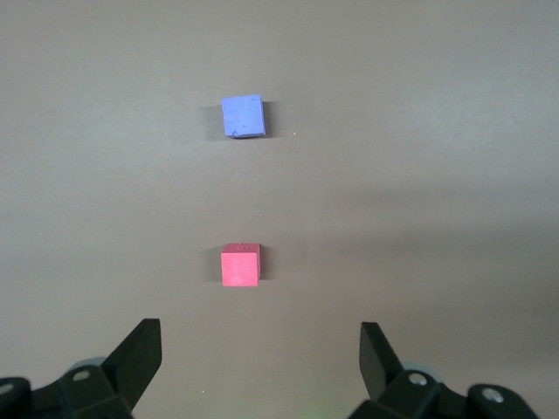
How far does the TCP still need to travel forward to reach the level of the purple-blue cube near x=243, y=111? 379mm
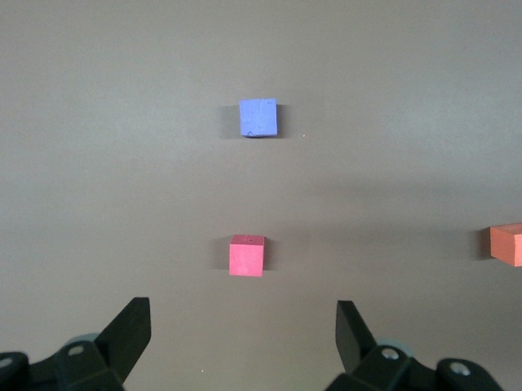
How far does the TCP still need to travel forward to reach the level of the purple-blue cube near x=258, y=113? 376mm
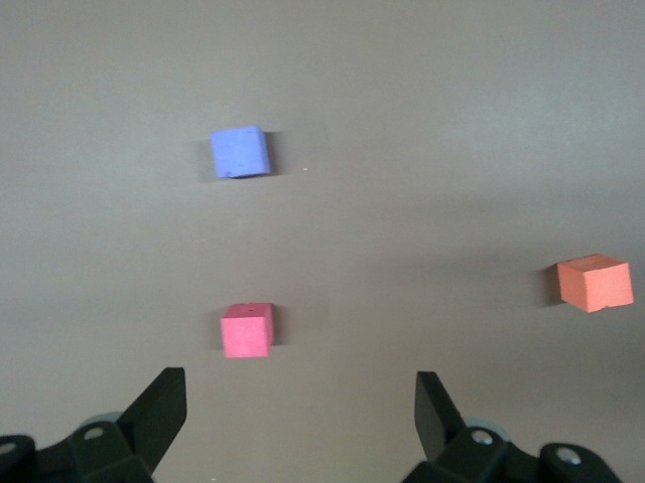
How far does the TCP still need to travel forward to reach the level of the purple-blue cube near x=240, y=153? 345mm
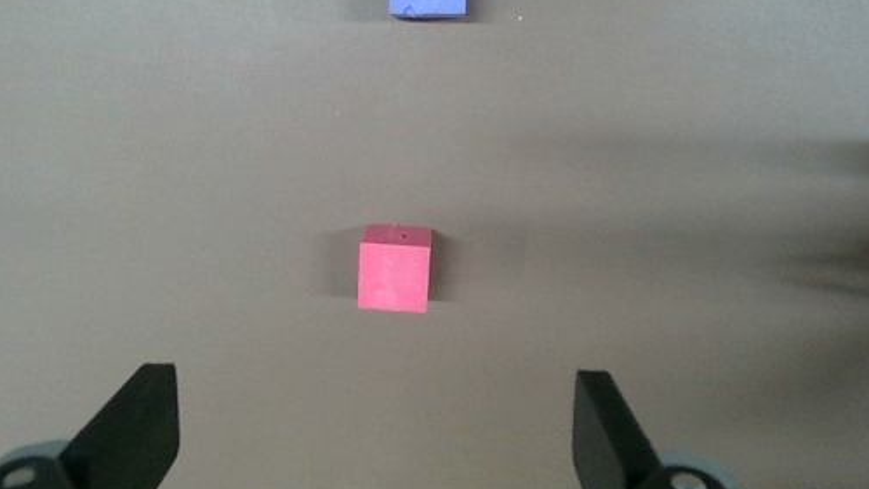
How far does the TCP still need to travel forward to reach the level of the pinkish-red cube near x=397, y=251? 401mm
